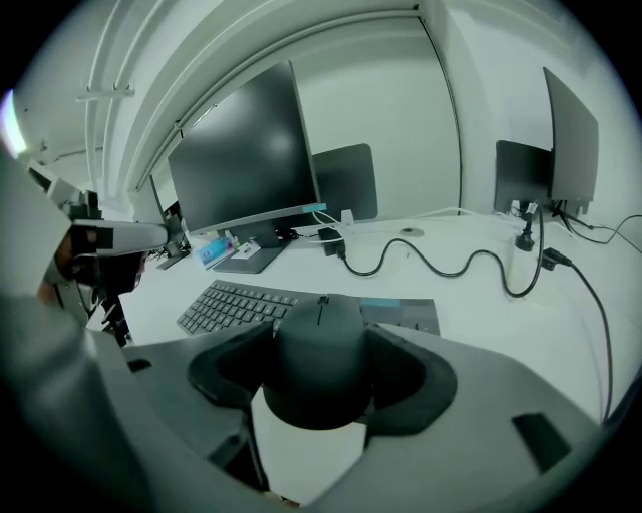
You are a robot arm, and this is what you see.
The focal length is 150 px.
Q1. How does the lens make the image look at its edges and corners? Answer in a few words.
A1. Curved fisheye distortion with dark corners

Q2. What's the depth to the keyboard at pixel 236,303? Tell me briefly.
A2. Depth: 23.1 cm.

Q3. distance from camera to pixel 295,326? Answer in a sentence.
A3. Pixel 295,326 sits about 8.6 cm away.

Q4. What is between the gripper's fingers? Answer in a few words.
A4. A dark computer mouse

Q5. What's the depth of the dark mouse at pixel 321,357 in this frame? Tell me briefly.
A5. About 6.8 cm.

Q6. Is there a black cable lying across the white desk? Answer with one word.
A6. Yes

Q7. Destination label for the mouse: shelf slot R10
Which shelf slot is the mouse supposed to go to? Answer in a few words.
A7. Shelf slot R10

